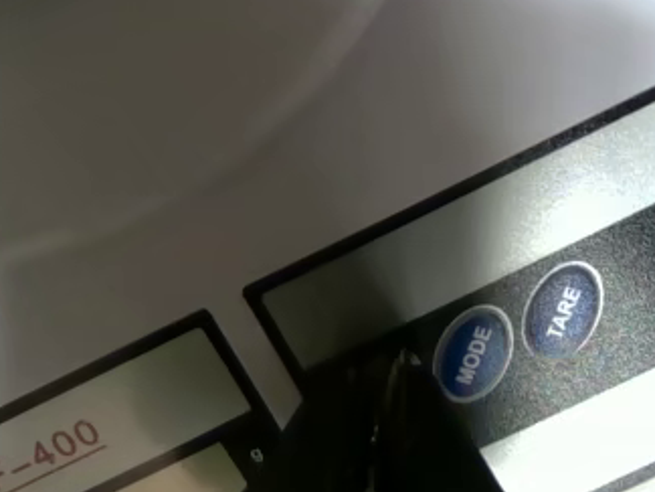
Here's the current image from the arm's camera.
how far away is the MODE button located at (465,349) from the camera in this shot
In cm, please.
9.6 cm.
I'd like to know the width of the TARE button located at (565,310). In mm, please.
11 mm.
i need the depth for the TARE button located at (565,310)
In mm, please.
96 mm.
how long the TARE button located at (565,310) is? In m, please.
0.015 m.
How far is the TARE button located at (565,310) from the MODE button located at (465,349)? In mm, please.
15 mm.
